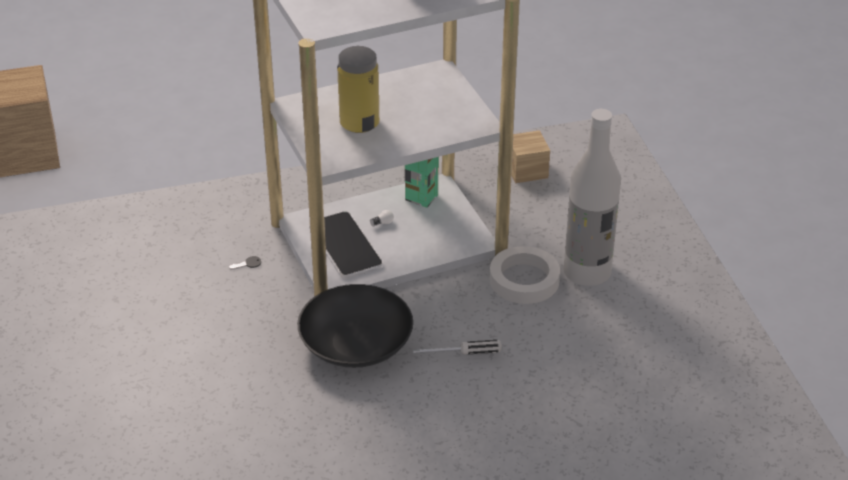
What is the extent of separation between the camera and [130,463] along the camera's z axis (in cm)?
210.5

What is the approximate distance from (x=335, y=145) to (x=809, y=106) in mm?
2178

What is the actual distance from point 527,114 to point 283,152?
0.660m

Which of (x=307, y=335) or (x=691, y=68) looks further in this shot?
(x=691, y=68)

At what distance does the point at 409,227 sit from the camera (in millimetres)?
2472

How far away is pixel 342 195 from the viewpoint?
100.85 inches

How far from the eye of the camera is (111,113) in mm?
4056

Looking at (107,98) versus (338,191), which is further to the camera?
(107,98)

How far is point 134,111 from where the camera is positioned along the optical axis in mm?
4063

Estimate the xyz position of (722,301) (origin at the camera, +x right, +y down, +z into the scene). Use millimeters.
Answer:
(463, 95, 2360)

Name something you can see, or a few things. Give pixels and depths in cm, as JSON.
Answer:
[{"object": "bottle", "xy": [593, 208], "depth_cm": 228.8}, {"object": "phone", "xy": [349, 246], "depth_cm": 242.2}]

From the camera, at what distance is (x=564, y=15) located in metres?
4.434

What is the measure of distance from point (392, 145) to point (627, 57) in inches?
84.02

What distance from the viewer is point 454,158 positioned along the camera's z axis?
8.400ft

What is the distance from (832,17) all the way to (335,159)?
261.6 cm

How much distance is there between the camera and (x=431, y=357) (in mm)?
2265

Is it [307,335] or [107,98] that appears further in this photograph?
[107,98]

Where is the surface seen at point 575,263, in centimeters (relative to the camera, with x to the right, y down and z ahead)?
(23.6, 3.7, 236.9)
